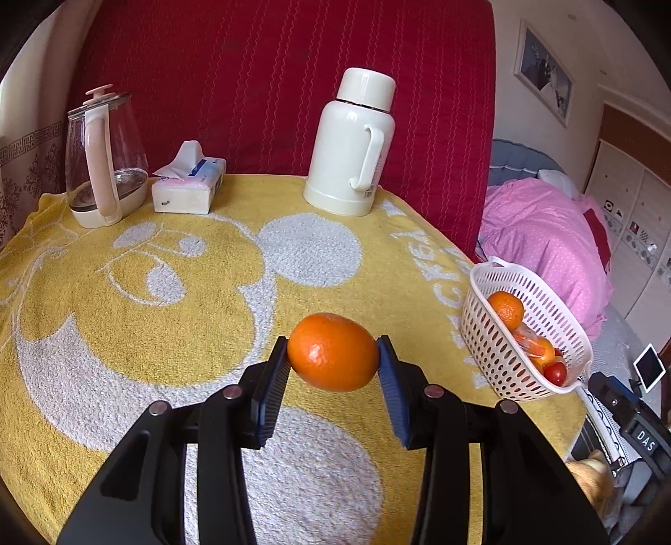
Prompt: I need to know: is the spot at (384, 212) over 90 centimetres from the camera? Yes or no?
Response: no

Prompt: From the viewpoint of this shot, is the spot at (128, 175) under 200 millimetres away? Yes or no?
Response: no

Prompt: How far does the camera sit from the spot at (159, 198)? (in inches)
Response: about 11.8 inches

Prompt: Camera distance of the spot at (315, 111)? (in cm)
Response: about 69.0 centimetres

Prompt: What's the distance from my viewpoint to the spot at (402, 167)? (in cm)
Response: about 85.9 centimetres

